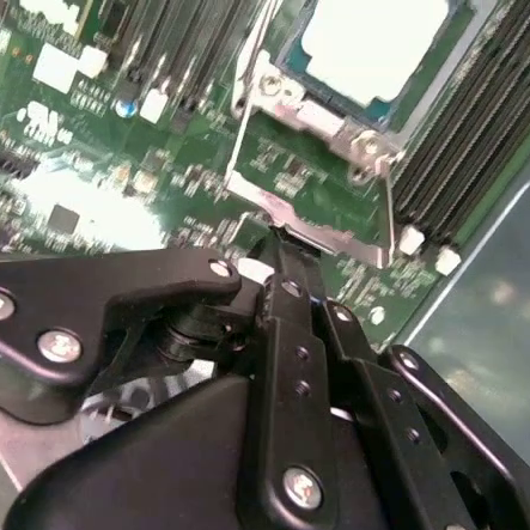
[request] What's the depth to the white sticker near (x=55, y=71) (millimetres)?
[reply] Roughly 173 mm.
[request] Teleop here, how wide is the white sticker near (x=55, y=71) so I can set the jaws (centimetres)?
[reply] Roughly 1.4 cm.
